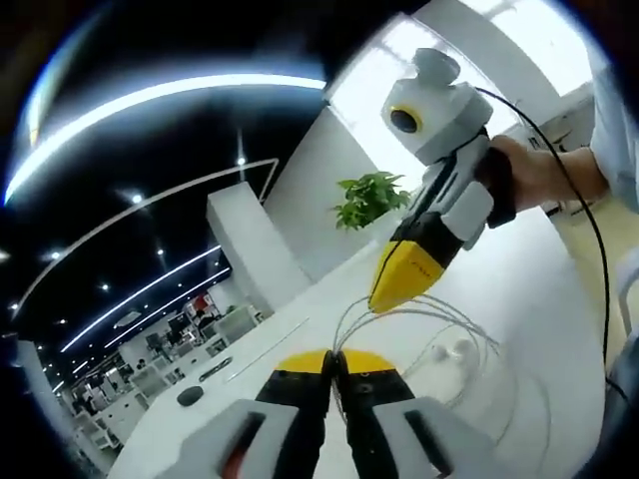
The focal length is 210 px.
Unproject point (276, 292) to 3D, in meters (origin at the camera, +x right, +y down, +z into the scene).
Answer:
(-0.737, 0.552, 2.778)

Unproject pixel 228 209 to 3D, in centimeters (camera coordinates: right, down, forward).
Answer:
(-146.8, -62.1, 274.8)

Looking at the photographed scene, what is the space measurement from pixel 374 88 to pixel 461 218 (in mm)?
2752

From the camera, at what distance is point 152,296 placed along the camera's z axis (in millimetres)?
4042

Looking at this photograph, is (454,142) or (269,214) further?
(269,214)

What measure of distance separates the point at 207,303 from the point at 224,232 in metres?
3.742

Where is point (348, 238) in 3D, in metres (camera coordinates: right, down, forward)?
(0.282, -0.217, 3.212)

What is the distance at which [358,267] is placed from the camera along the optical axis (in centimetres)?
82.0

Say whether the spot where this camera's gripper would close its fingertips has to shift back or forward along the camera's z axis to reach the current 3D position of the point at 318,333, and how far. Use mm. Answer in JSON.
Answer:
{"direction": "forward", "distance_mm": 254}

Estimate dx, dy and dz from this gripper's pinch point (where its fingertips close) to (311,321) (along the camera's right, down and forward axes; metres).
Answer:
(-0.044, 0.117, 0.366)

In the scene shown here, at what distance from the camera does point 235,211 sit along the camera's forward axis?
279.4 cm

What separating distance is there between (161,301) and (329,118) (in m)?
6.079

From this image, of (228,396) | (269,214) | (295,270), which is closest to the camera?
(228,396)

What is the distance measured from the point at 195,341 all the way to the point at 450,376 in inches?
201.60

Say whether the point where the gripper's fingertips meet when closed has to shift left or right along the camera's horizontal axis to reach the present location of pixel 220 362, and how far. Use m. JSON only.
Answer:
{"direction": "left", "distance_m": 0.399}

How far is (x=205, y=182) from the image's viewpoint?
269.7cm

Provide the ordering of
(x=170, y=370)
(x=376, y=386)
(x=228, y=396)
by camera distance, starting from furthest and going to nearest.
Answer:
(x=170, y=370)
(x=228, y=396)
(x=376, y=386)

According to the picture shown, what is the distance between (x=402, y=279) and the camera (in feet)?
0.400

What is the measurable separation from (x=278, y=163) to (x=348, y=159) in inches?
56.68

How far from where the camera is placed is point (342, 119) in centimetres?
243.9

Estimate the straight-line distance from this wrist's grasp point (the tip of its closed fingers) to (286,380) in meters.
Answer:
0.050

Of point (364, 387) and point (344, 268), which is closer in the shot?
point (364, 387)

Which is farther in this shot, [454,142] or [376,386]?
[454,142]

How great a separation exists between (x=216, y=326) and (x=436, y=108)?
7.639ft

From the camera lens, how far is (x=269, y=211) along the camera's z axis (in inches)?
168.87

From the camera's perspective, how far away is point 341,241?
3.336 m

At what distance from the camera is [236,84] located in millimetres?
1283
